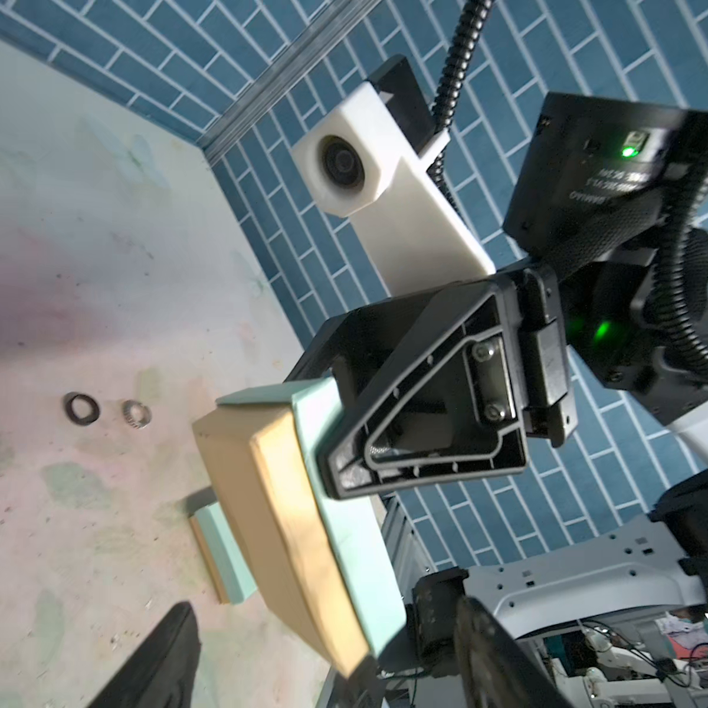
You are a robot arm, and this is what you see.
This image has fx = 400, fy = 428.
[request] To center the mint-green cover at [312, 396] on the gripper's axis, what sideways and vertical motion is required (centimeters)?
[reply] left 0.4 cm; up 3.6 cm
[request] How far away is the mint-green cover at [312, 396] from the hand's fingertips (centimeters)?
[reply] 4.7 cm
